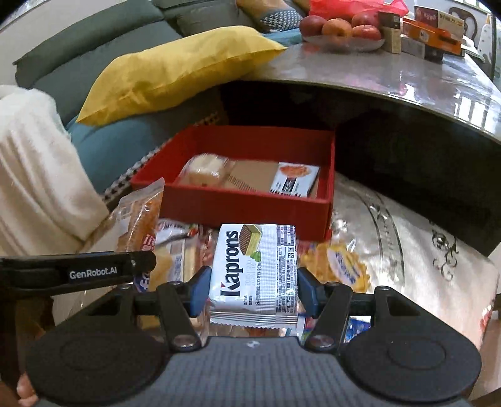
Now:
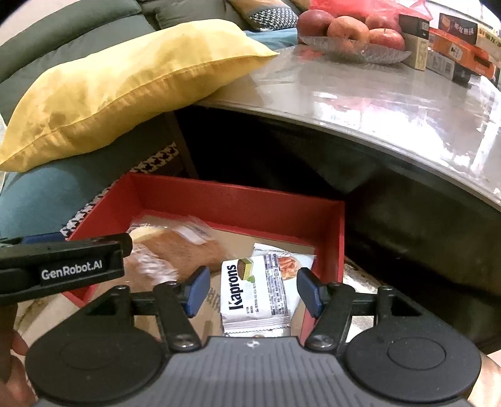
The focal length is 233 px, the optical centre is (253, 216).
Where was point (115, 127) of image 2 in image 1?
[187, 91]
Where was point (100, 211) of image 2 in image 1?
[170, 147]
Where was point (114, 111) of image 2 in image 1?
[190, 80]
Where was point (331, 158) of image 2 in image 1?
[321, 102]
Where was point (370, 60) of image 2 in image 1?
[354, 49]
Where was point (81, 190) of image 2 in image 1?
[153, 136]
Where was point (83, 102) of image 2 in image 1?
[163, 75]
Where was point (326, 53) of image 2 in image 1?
[322, 47]
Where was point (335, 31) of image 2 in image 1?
[326, 30]
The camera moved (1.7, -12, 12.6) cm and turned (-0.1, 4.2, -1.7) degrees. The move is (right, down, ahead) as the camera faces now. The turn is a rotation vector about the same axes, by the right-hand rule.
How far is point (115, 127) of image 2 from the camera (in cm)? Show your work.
In image 1: (187, 91)
Lens distortion: too large to triangulate
Depth by eye ≈ 20.1 cm
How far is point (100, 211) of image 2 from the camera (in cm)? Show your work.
In image 1: (170, 147)
Lens distortion: too large to triangulate
Depth by eye ≈ 24.1 cm
